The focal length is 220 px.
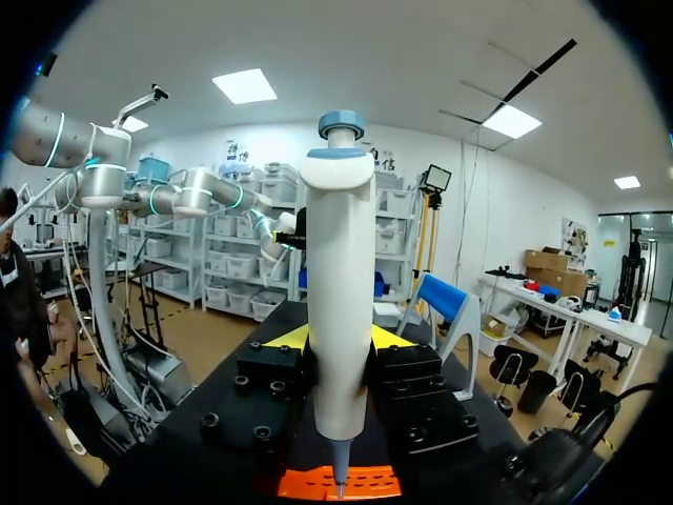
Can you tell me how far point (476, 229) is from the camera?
2627 mm

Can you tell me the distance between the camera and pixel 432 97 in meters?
1.79

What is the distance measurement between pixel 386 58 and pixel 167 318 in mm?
3394

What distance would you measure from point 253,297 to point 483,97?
3210 mm

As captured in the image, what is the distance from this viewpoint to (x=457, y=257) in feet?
8.65

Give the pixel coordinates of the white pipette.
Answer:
[339, 306]

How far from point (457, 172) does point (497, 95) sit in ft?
4.35

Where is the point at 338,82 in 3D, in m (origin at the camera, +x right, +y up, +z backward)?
(-0.030, 1.648, -1.796)

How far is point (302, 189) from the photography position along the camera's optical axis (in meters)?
2.19

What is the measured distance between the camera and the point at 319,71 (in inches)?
63.39

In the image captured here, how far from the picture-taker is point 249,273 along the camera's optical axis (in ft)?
7.24

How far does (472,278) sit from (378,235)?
1646 mm

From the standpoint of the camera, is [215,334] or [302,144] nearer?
[215,334]

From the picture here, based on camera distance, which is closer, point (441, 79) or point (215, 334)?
point (441, 79)

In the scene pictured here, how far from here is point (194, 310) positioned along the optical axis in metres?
2.22

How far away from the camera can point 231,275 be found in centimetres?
216.3

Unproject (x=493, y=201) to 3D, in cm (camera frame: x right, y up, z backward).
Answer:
(219.3, 64.3, -259.8)
